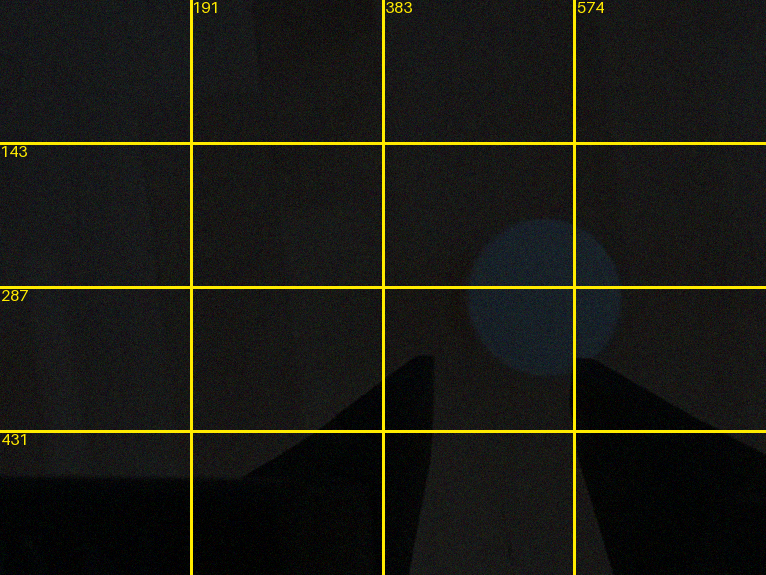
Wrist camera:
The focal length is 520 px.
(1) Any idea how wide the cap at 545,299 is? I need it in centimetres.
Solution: 4.4 centimetres
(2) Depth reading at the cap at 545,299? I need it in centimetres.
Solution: 14.5 centimetres
